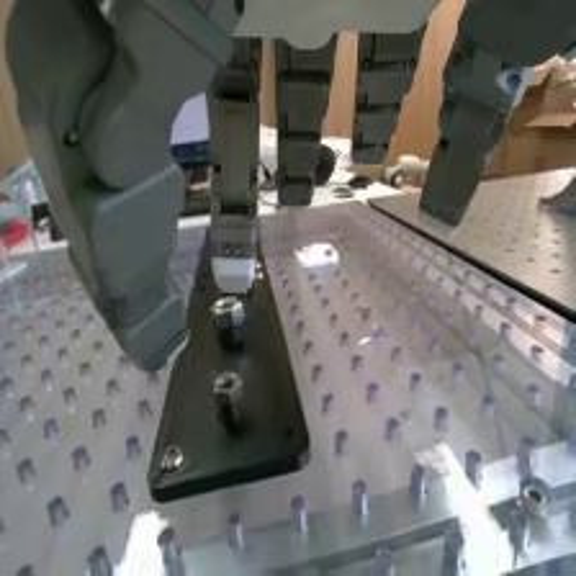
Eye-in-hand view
Which is the more faraway one, point <19, 273> or the glossy black plate at <245, 443>?
Point <19, 273>.
Is point <165, 394> less than 20in from the camera?
Yes.
Is it the case that point <86, 451> lies farther from the camera than point <250, 302>?
No.
which is nearer, point <438, 309> or point <83, 466>
Point <83, 466>.
Say whether point <348, 371> is located less than 4in from the camera that shot this.
No.
distance the glossy black plate at <245, 443> and point <19, 273>
About 17.4in.
